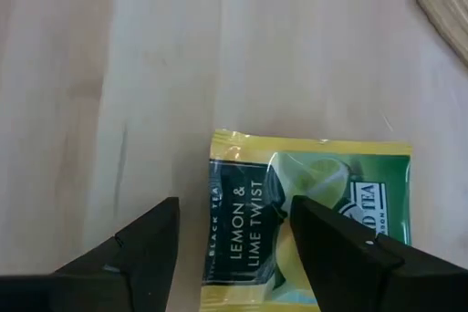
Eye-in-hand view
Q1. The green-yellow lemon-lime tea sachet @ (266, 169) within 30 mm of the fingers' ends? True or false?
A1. True.

